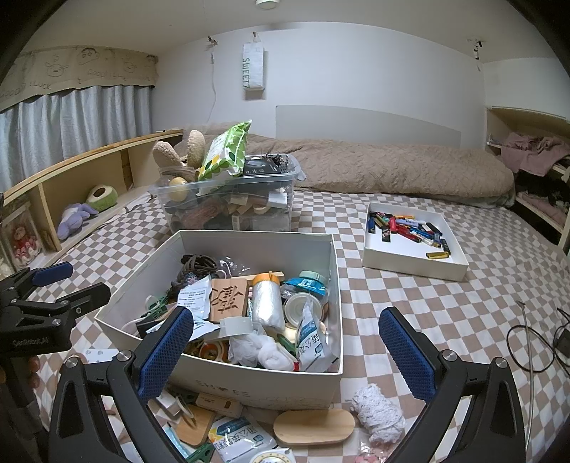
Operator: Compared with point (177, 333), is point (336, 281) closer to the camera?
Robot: nope
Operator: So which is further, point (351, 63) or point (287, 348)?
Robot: point (351, 63)
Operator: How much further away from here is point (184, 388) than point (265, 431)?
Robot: 3.4 centimetres
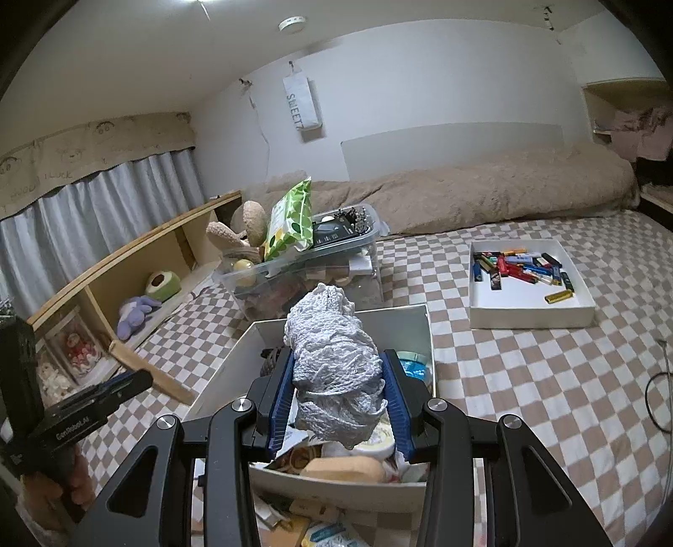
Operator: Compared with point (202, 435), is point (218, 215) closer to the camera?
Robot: nope
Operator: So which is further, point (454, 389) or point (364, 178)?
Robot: point (364, 178)
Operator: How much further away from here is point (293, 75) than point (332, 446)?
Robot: 63.1 centimetres
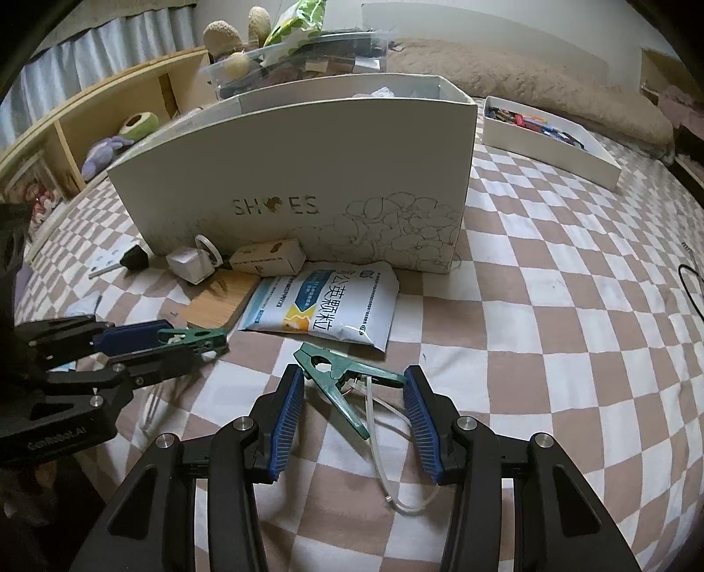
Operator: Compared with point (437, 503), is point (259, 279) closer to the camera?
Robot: nope
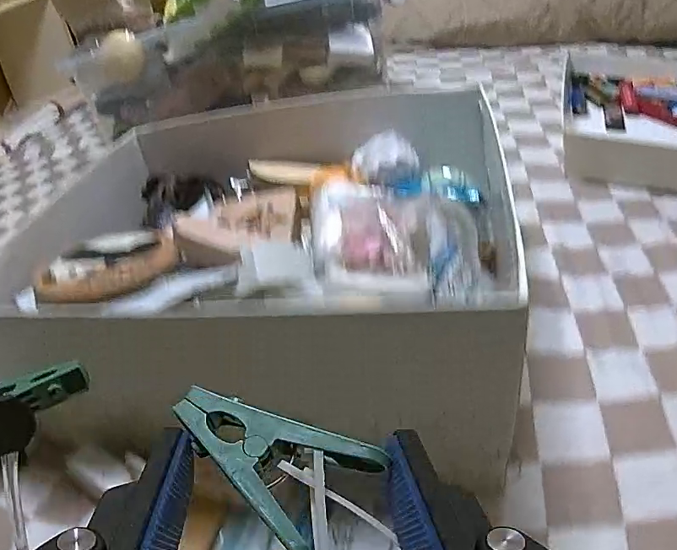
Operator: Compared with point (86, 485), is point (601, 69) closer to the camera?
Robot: nope
